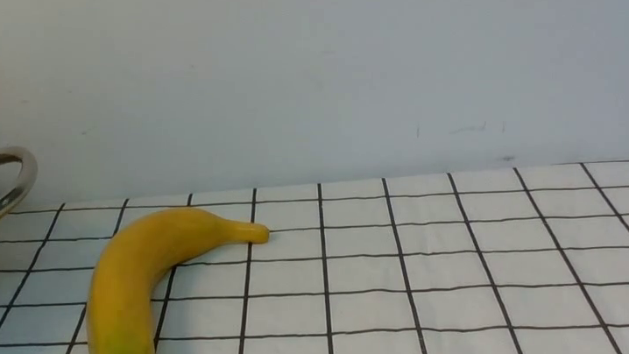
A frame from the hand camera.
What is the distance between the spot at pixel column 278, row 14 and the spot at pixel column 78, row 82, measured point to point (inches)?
5.6 inches
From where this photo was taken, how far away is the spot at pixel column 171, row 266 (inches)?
17.9 inches
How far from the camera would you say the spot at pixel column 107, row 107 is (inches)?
21.1 inches
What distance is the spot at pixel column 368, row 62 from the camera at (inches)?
20.6 inches
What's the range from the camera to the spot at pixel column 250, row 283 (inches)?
17.4 inches
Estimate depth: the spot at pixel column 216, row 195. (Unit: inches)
21.7 inches
